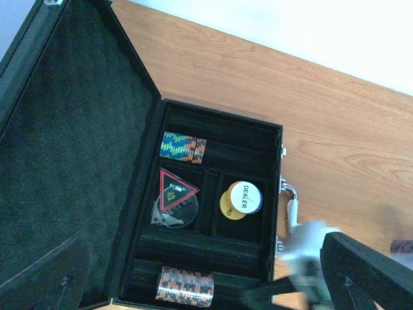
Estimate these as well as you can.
Must the jaws be moved left so they line up with the red-edged triangular token at pixel (174, 192)?
=> yes
Is my hand nearer to the dealer discs at pixel (240, 198) or to the case handle at pixel (291, 208)?
=> That would be the dealer discs.
In the approach direction, what's the distance between the fingertips and the red-edged triangular token at pixel (174, 192)? Use cm.
=> Approximately 24.7cm.
